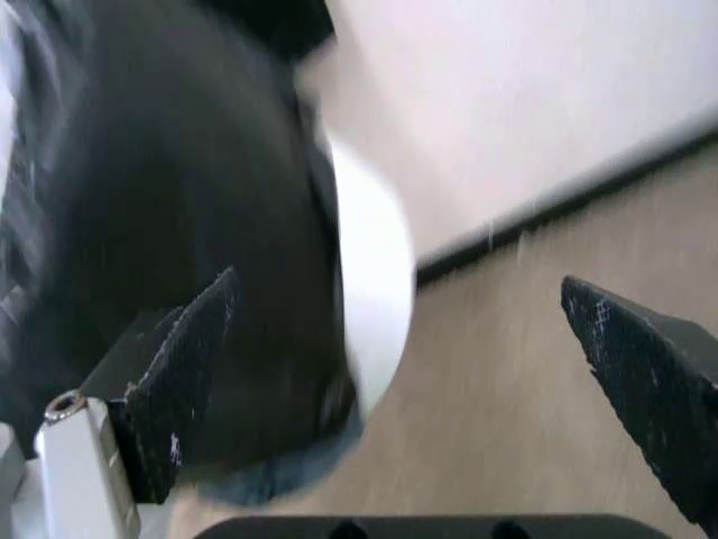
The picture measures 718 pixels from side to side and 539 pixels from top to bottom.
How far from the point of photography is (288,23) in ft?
1.35

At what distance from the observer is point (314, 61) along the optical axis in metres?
0.47

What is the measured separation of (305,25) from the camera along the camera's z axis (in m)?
0.41

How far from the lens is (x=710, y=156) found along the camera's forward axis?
1.759 ft

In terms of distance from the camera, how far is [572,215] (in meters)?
0.61
